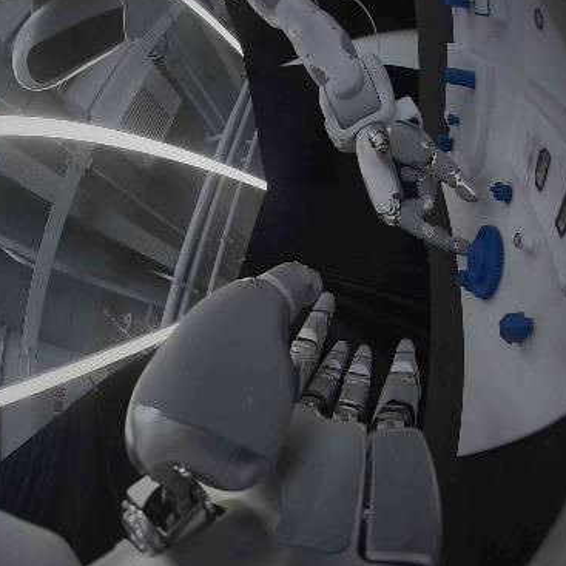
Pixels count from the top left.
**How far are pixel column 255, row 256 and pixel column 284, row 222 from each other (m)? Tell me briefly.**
~0.30 m

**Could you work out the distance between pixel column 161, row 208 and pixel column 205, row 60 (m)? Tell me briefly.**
roughly 1.83 m

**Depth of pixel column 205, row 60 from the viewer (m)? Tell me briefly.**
It's about 2.15 m away.

